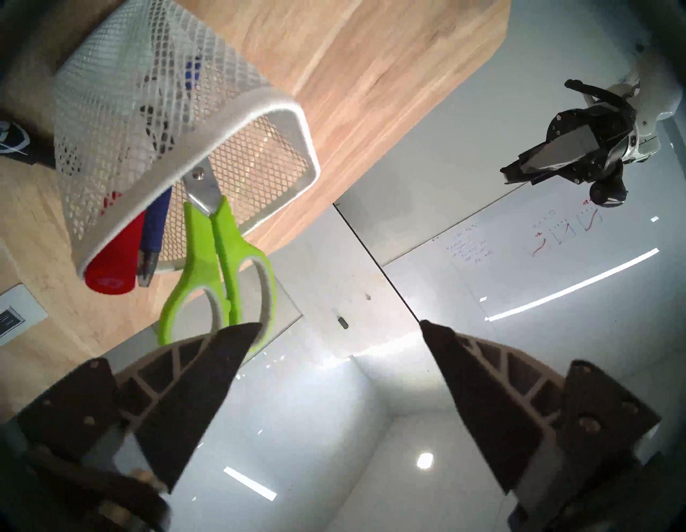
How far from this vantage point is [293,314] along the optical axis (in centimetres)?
296.3

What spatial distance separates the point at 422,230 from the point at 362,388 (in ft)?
6.928

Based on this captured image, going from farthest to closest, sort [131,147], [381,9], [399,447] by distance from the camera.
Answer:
[399,447] → [381,9] → [131,147]

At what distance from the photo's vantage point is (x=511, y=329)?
1.993 metres

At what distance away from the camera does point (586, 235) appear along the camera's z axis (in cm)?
146.6

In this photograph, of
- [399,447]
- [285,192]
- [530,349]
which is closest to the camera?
[285,192]

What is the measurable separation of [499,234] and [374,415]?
2533 millimetres

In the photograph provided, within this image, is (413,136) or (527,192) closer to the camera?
(527,192)

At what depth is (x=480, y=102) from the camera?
1.527m

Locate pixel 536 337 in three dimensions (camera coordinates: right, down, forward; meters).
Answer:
(1.583, 0.629, 1.898)

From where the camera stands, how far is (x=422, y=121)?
5.788ft

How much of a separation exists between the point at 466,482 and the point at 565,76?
303.2 centimetres

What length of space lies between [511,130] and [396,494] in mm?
3130

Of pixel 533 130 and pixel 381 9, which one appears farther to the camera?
pixel 533 130

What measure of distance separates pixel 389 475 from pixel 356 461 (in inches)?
16.29

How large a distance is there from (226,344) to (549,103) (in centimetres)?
204.4

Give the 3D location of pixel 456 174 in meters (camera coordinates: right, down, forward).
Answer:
(0.831, -0.603, 1.797)

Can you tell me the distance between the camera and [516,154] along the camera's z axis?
60.79 inches

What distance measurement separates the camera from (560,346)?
5.948 feet

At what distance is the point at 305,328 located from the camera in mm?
2970

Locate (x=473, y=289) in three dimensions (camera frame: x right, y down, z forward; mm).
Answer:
(1086, 246, 2063)

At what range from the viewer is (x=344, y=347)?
9.100 ft

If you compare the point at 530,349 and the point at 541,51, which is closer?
the point at 541,51
